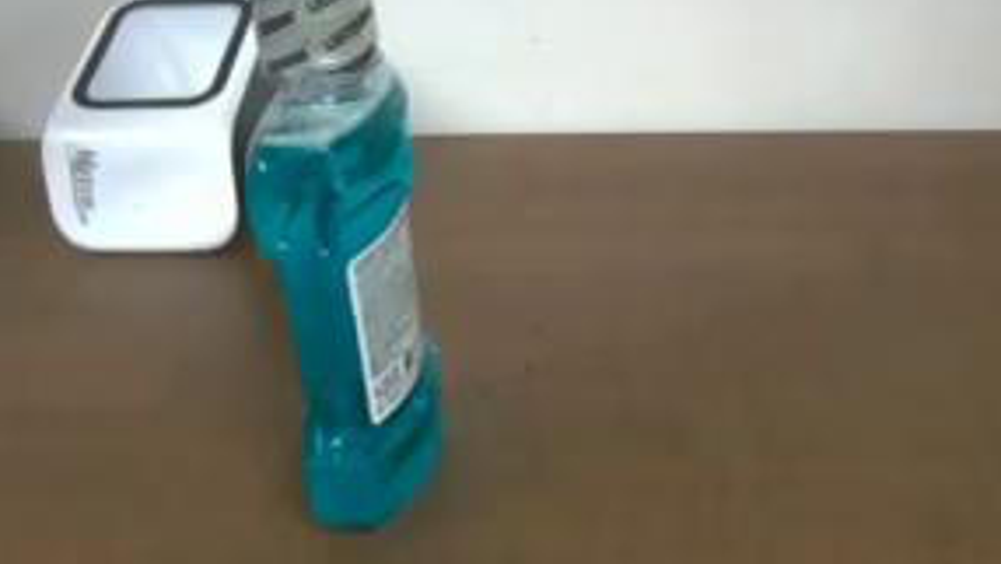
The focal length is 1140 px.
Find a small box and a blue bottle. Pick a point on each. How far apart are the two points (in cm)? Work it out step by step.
Small box: at (155, 110), depth ≈ 51.6 cm
Blue bottle: at (327, 166), depth ≈ 29.8 cm
Difference in the image plane ≈ 13.3 cm
Depth difference = 51.6 − 29.8 = 21.8 cm
Total distance = √(difference in the image plane² + depth difference²) = √(13.3² + 21.8²) = 25.5 cm
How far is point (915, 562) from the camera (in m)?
0.336
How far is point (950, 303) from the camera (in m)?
0.460
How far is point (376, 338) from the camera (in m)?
0.330
